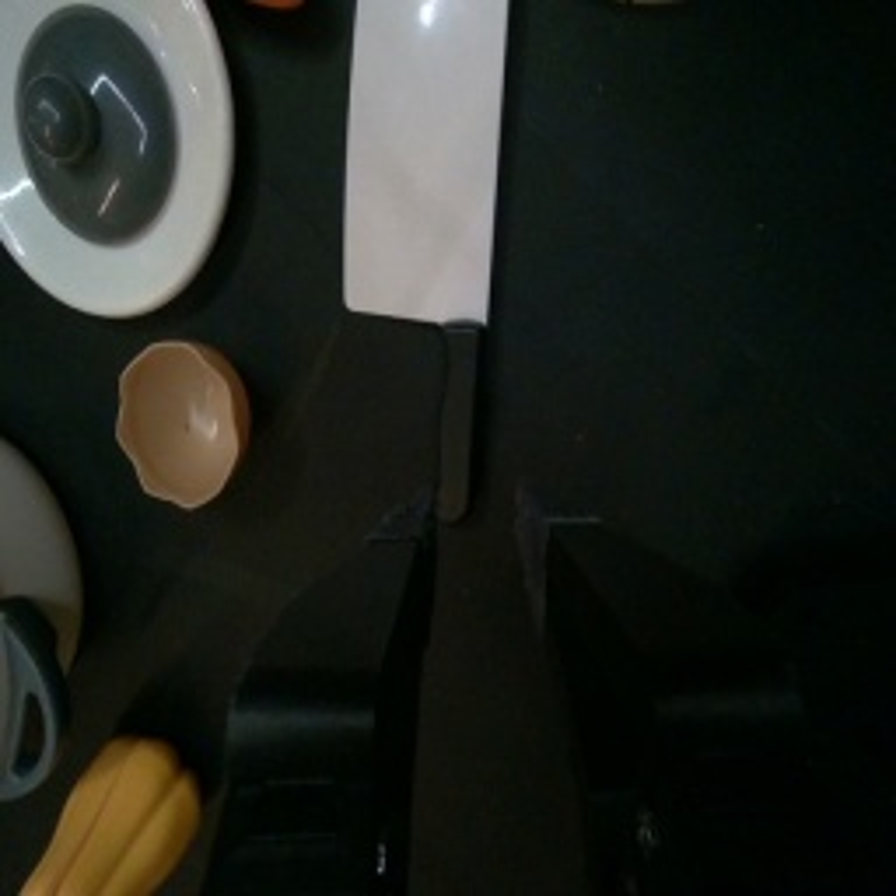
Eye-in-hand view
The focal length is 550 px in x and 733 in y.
- Euclidean the yellow fruit near <106, 827>–the cleaver near <428, 159>: 23 cm
- the small tan bowl near <176, 414> breadth: 5 cm
- the white lid near <106, 127>–the thin black handle near <449, 407> distance: 14 cm
